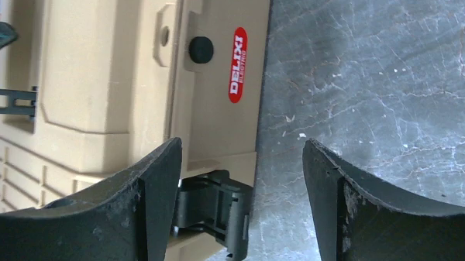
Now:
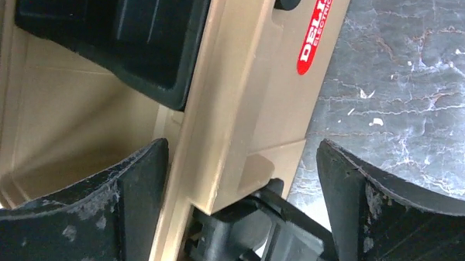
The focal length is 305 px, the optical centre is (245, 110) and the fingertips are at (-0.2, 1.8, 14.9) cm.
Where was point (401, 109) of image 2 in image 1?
[313, 122]
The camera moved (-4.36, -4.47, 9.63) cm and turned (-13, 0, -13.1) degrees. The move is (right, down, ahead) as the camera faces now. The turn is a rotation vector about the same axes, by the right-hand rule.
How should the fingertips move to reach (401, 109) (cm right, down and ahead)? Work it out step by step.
Same point in image 1: (313, 122)
Lens distortion: small
Without the rotation = (313, 122) rotated by (13, 0, 13.1) degrees = (317, 68)
Parallax in x = 317 - 401 = -84 px
Pixels from centre = 317 - 245 = 72 px
Depth = (focal length × move right - pixels from centre × move ahead) / parallax = (305 × (-4.36) - 72 × 9.63) / (-84) = (-1329.8 - 693.36) / (-84) = -2023.16 / (-84) = 24.1 cm
Right of the camera = (x - centre x) × depth / focal length = (401 - 245) × 24.1 / 305 = 12.3 cm
Down from the camera = (y - centre y) × depth / focal length = (109 - 110) × 24.1 / 305 = -0.1 cm
From the fingertips = (right, down, depth) - fingertips = (12.3, -0.1, 24.1) - (-0.2, 1.8, 14.9) = (12.5, -1.9, 9.2) cm
Is that point where the fingertips would close? no
